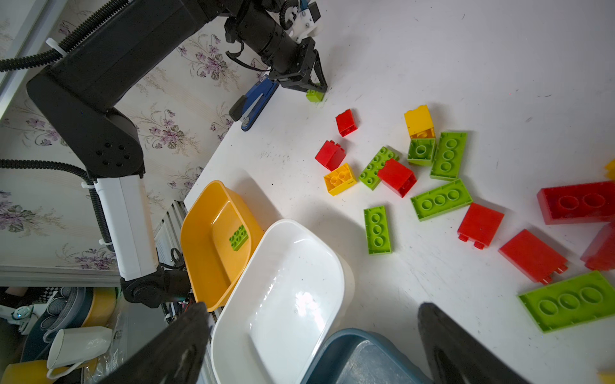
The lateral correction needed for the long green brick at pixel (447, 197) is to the right.
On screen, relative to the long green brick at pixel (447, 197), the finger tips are lower.
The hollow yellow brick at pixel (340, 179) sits 28.0 cm from the gripper's fingertips.
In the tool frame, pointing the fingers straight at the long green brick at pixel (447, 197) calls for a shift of 17.8 cm right and 4.6 cm down.
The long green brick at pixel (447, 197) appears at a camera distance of 27.8 cm.
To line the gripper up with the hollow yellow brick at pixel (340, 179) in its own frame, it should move 5.4 cm right and 6.0 cm down.
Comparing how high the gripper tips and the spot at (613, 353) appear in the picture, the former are higher.
